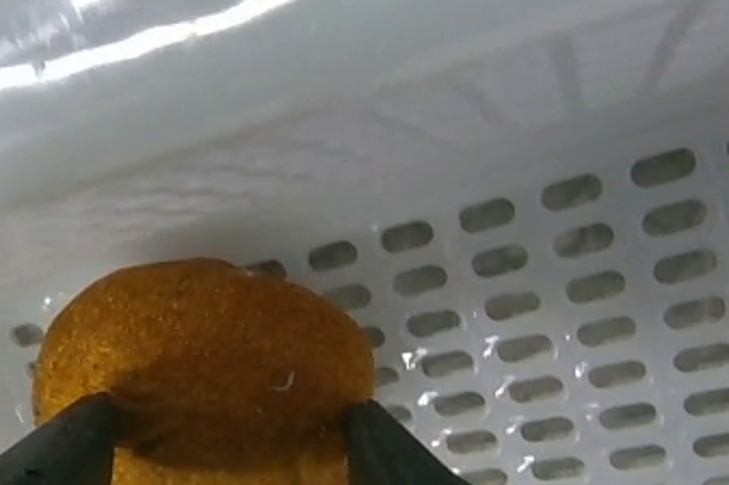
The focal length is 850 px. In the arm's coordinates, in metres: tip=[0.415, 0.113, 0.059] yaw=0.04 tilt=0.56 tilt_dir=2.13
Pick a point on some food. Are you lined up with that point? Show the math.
Food: at (232, 371)
Where the gripper would land: (226, 419)
Gap right in the picture ≈ 0.001 m
Gap up in the picture ≈ 0.010 m
Picture right, in the arm's axes = (cos(yaw), sin(yaw)) = (cos(0.04), sin(0.04)) = (0.999, 0.040)
Picture up, in the arm's axes = (-sin(yaw), cos(yaw)) = (-0.040, 0.999)
Move = gap right × picture right + gap up × picture up = 0.001 × (0.999, 0.040) + 0.010 × (-0.040, 0.999) = (0.001, 0.010) m
Target = tip + move = (0.415, 0.113) + (0.001, 0.010) = (0.416, 0.123) m
Distance to move = √(0.001² + 0.010²) = 0.010 m
Lined up (within 0.02 m)? 0.010 < 0.02, so yes
